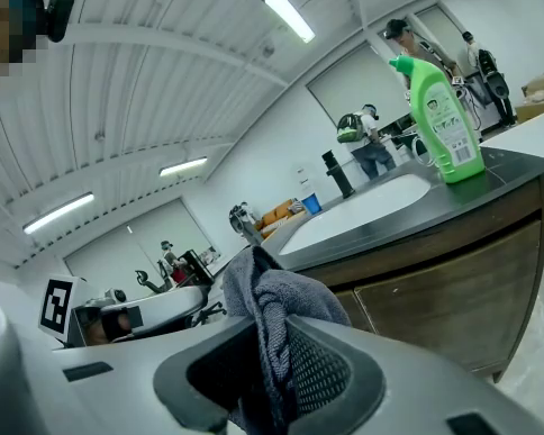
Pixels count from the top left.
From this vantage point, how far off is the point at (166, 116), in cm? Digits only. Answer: 218
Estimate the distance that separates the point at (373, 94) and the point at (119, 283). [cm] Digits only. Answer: 652
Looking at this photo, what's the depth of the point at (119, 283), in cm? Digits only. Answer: 286
